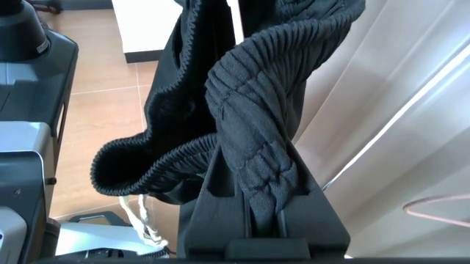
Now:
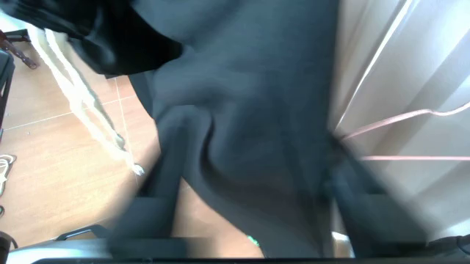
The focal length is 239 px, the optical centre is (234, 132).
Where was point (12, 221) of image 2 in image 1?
hidden
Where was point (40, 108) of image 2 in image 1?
hidden
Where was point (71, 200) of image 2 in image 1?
[81, 181]
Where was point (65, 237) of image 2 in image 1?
[78, 220]
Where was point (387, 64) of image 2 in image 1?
[428, 105]
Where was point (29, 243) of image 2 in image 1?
hidden
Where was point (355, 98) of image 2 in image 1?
[385, 130]
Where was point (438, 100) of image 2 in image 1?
out of view
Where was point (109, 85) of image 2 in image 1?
[128, 70]
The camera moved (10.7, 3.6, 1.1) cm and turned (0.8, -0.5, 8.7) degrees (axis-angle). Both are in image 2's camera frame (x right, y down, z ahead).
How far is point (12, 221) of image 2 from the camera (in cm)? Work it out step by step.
Same point in image 1: hidden, so can't triangulate
Estimated depth ~ 112.6 cm
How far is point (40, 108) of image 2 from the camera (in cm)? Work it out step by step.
Same point in image 1: hidden, so can't triangulate
Estimated depth ~ 156.4 cm
